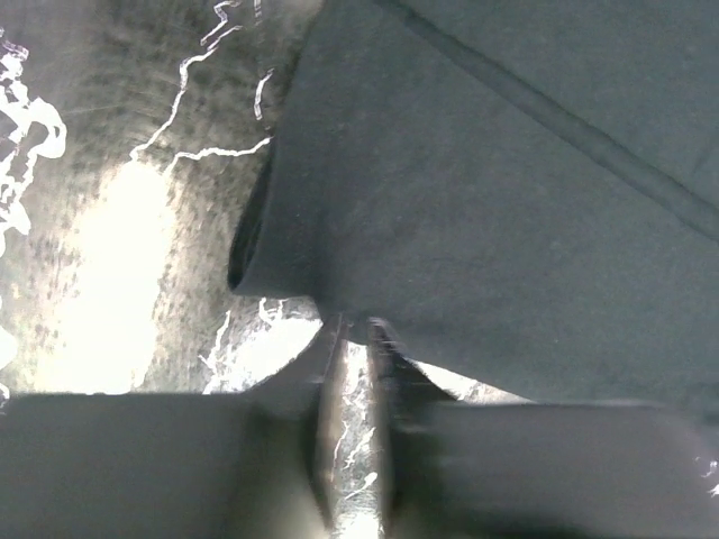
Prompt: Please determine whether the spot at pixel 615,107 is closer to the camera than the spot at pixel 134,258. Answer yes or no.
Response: No.

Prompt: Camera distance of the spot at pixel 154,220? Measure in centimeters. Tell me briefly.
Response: Roughly 16.1cm from the viewpoint.

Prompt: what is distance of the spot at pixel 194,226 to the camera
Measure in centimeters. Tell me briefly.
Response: Looks like 16.5cm.

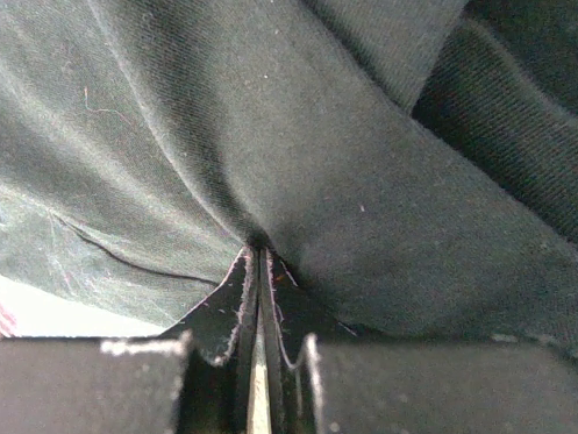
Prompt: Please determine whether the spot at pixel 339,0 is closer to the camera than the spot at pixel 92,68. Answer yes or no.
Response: Yes.

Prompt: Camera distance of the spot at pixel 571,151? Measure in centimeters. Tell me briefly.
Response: Roughly 8.8cm from the viewpoint.

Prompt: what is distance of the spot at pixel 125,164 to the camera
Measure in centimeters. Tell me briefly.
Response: Looks like 15.8cm.

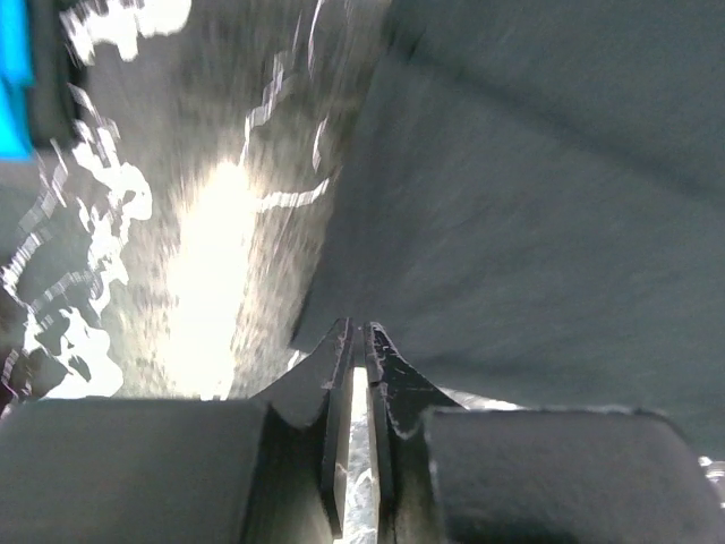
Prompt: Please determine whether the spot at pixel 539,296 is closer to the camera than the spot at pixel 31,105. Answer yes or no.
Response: No.

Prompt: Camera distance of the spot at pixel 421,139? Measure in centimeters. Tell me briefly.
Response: Roughly 16.7cm from the viewpoint.

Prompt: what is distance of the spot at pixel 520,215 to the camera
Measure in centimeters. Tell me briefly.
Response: Looks like 17.7cm.

